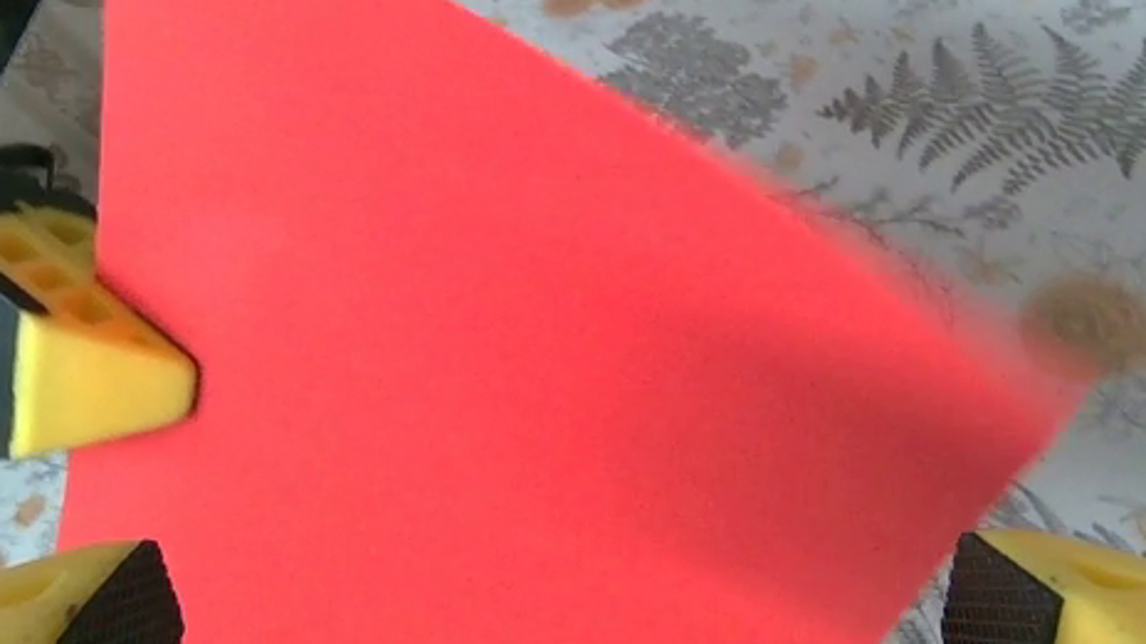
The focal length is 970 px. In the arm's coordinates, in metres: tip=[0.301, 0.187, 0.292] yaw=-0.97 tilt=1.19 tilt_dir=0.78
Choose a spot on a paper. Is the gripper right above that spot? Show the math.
Paper: at (522, 413)
Going straight down, the gripper lands: below the image
Offset right in the image ≈ -0.036 m
Offset up in the image ≈ 0.060 m
Image right, in the arm's axes = (cos(yaw), sin(yaw)) = (cos(-0.97), sin(-0.97)) = (0.565, -0.825)
Image up, in the arm's axes = (-sin(yaw), cos(yaw)) = (0.825, 0.565)
Move = offset right × image right + offset up × image up = -0.036 × (0.565, -0.825) + 0.060 × (0.825, 0.565) = (0.029, 0.064) m
Target = tip + move = (0.301, 0.187) + (0.029, 0.064) = (0.330, 0.251) m
Length of the move = √(0.029² + 0.064²) = 0.070 m
Lined up (within 0.02 m)? 0.070 ≥ 0.02, so no
